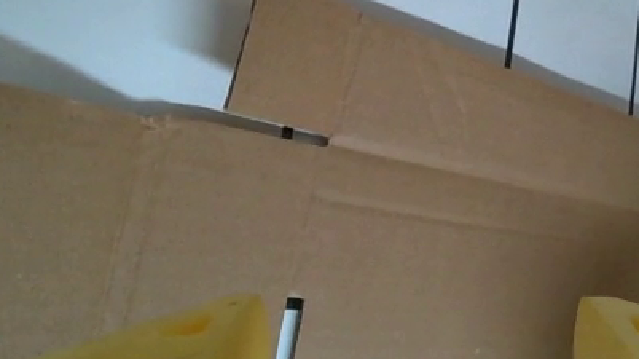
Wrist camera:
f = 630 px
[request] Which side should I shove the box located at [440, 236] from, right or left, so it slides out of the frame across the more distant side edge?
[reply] Right
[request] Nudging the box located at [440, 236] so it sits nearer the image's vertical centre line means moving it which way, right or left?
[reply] Left
